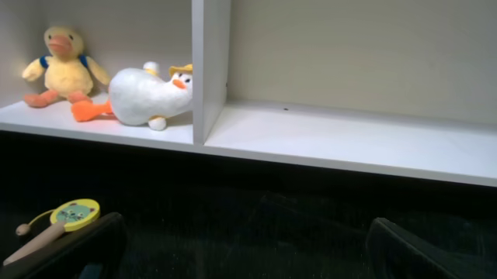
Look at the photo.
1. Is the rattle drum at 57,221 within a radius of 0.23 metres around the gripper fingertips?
nope
